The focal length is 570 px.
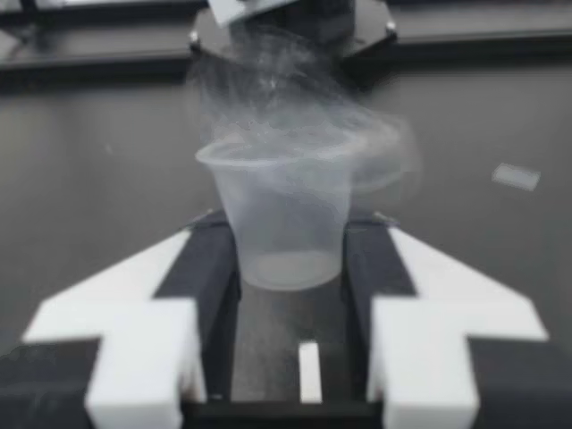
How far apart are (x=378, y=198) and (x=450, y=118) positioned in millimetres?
130

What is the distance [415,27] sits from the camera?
610 mm

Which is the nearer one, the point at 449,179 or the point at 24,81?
the point at 449,179

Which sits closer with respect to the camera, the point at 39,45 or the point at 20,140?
the point at 20,140

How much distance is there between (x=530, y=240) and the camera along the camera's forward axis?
0.334 m

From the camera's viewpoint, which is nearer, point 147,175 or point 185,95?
point 147,175

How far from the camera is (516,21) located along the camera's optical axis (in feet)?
2.001

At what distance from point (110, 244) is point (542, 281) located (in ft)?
0.826

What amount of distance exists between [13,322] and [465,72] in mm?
431

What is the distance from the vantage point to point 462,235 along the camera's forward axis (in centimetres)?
34.1

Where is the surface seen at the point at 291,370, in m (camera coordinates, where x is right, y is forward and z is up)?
(0.004, 0.268, -0.070)

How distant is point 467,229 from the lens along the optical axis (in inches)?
13.59

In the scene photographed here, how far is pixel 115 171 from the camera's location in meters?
0.422

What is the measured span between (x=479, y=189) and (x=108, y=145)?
11.14 inches

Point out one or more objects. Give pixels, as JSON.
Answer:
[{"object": "cup", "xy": [286, 224]}]

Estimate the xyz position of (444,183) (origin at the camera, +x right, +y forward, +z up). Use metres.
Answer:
(0.109, 0.385, 0.026)

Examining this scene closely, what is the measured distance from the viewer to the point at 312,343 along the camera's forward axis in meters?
0.281

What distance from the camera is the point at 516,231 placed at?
342mm
